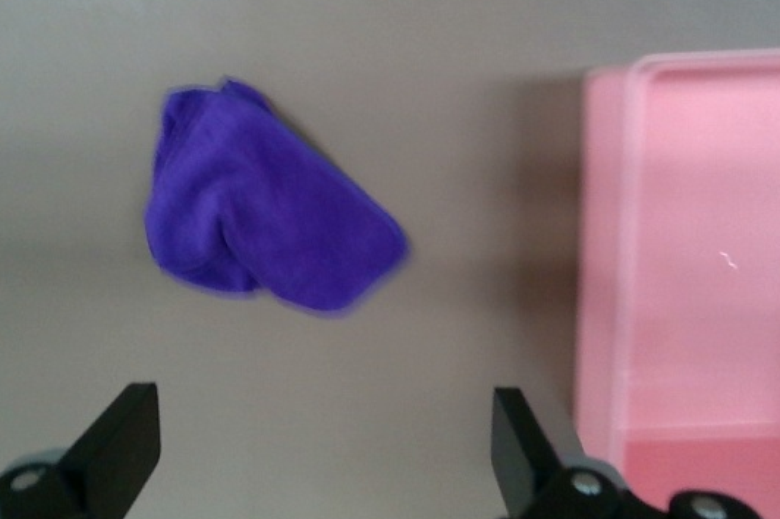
Operator: Under 200 mm from my fingertips to the pink bin at (705,342)?
A. No
B. Yes
Robot: A
